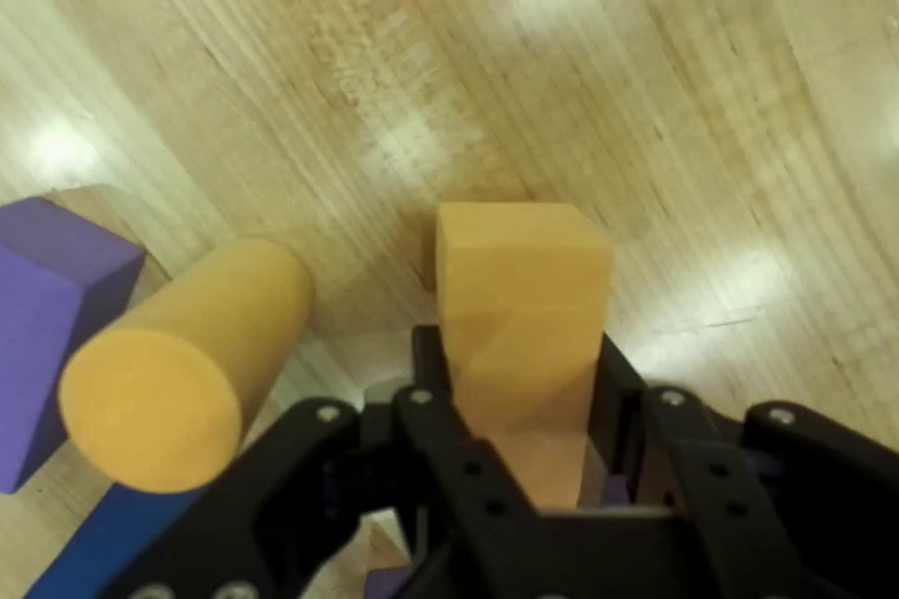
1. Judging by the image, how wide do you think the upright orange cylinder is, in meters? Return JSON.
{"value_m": 0.037}
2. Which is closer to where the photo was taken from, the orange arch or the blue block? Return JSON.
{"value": "orange arch"}
